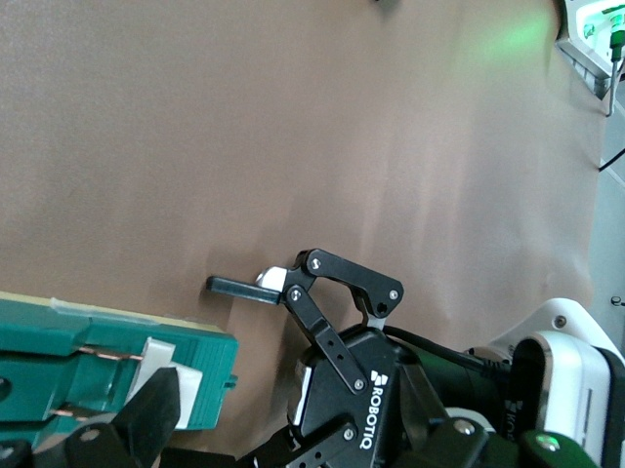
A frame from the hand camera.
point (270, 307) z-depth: 23.4 cm
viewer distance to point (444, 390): 20.0 cm
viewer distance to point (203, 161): 20.2 cm
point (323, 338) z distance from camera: 20.2 cm
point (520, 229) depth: 41.9 cm
